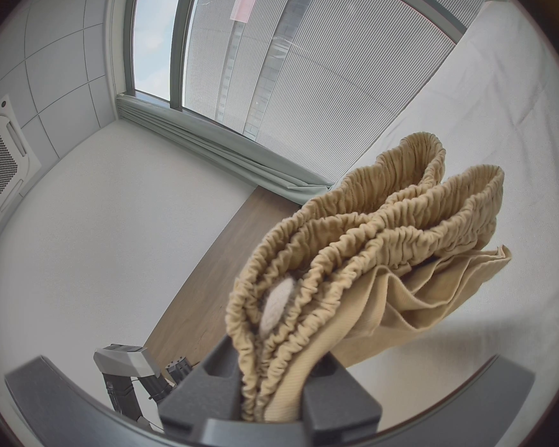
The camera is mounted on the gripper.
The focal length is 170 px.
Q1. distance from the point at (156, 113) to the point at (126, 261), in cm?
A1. 132.1

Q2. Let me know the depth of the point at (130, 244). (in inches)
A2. 32.4

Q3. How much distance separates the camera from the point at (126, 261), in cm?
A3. 76.5

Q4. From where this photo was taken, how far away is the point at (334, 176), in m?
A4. 1.183

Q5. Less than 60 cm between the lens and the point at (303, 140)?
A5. Nope

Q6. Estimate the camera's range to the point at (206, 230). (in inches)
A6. 41.8

